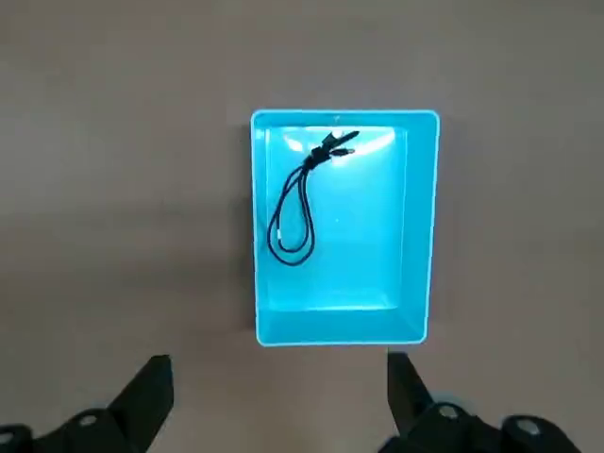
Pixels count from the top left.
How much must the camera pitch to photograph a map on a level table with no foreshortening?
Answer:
10°
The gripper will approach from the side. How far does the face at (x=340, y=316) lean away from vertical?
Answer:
6°
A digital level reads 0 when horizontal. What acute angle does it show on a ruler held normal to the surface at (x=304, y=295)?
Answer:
88°
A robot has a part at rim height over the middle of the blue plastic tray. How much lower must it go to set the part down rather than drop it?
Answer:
3.6 inches
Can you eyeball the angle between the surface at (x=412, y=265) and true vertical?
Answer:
7°
